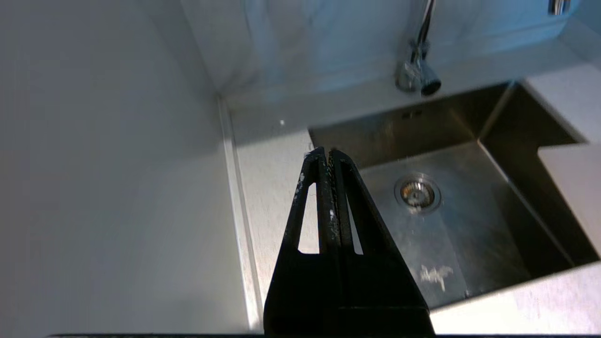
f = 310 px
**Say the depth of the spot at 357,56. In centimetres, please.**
That's 66.0 centimetres.

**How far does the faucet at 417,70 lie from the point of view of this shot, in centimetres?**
63.2 centimetres from the camera.

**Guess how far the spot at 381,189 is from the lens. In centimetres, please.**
The depth is 81.1 centimetres.

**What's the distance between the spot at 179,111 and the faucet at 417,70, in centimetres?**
About 48.7 centimetres apart.

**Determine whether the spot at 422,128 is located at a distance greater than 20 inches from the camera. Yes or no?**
Yes.

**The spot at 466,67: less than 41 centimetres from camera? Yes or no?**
No.

